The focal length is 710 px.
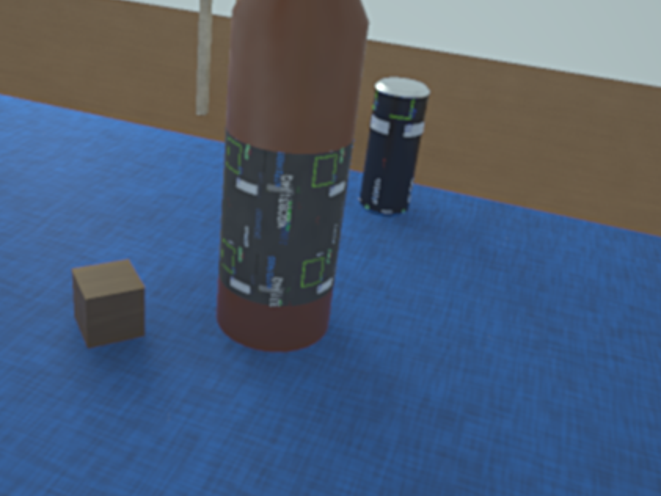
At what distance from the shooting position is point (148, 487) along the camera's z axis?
15.67 inches

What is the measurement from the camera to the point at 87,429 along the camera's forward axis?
429mm

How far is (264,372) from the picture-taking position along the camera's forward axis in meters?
0.496

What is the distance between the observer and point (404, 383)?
19.87 inches

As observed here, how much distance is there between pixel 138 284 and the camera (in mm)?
496

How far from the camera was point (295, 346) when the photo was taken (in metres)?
0.519

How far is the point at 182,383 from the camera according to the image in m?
0.475

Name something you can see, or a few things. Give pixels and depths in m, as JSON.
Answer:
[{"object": "cube", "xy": [109, 303], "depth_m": 0.485}, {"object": "can", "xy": [393, 146], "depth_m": 0.693}]

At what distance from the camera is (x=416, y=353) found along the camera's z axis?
1.760 ft
